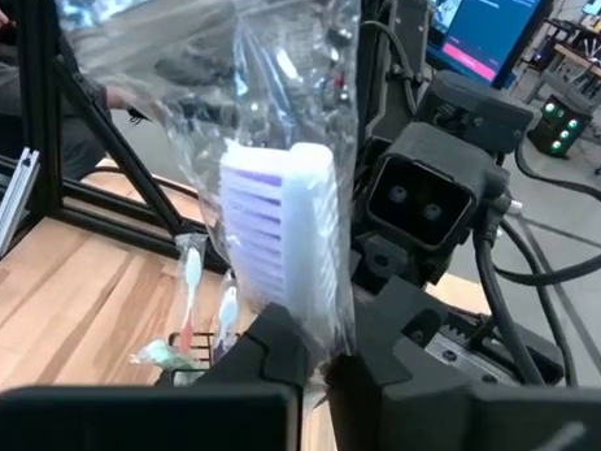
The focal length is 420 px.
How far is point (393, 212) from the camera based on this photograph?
211 mm

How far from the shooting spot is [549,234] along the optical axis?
3186mm

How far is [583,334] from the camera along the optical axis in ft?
7.750

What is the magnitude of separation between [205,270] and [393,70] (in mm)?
381

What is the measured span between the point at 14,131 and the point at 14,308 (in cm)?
76.7

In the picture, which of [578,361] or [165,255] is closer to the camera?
[165,255]

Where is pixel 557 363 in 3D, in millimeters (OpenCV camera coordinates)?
(110, 59, 188)

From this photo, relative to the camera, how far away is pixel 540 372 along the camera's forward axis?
0.192 meters

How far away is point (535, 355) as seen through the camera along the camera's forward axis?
0.191m

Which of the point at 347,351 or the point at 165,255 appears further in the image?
the point at 165,255

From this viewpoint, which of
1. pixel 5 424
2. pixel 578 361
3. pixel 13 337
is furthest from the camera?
pixel 578 361

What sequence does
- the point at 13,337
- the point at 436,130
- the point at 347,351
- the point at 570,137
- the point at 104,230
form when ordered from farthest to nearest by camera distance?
the point at 570,137
the point at 104,230
the point at 13,337
the point at 436,130
the point at 347,351

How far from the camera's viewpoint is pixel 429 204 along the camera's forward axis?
0.662 ft

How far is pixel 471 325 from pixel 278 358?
0.563 feet

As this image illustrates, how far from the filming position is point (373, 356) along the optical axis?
68 millimetres

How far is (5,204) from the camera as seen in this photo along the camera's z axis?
0.499 meters

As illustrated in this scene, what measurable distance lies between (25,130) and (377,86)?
16.89 inches

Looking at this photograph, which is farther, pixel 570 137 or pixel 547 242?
pixel 570 137

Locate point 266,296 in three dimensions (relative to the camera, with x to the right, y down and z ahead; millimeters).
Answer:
(-7, 15, 88)

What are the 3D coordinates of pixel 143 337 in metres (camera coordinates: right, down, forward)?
(-0.189, 0.134, 0.492)

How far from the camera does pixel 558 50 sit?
16.310 feet

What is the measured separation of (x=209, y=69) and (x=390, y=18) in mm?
353

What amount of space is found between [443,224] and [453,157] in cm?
3.1
